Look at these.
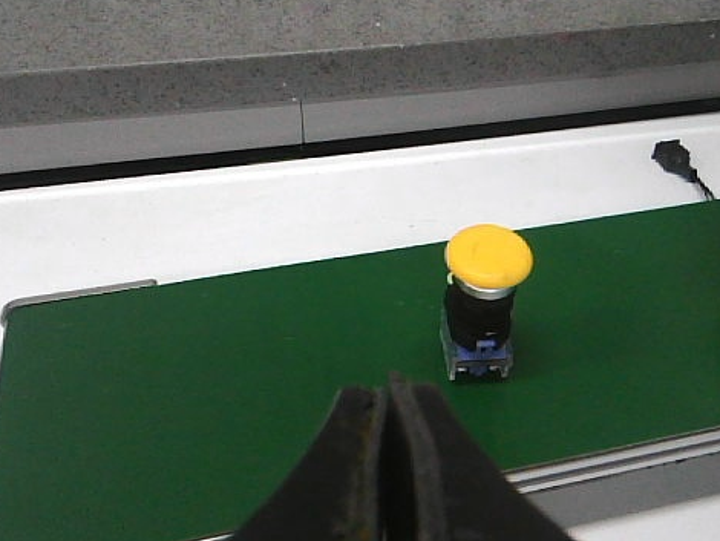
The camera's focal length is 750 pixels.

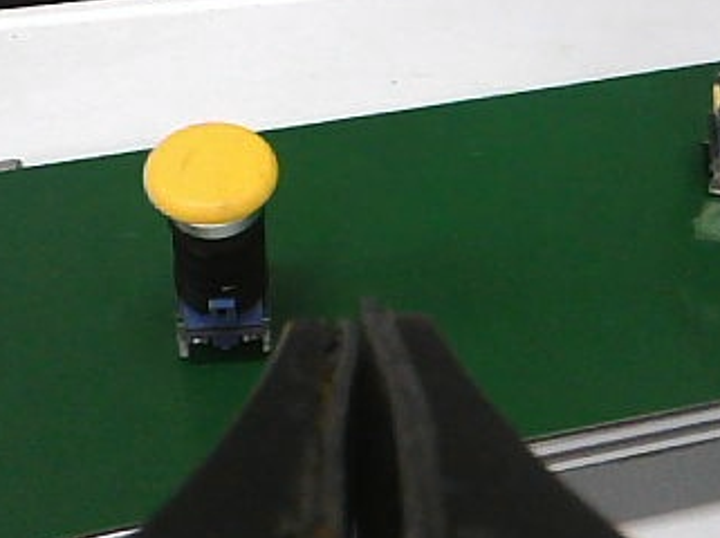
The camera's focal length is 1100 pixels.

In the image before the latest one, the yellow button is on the right.
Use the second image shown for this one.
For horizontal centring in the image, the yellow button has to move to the right.
